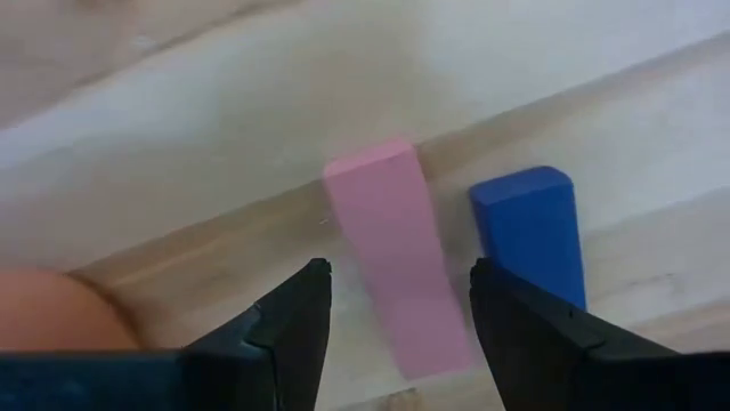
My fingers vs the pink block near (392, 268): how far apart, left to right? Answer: left: 0.1 inches
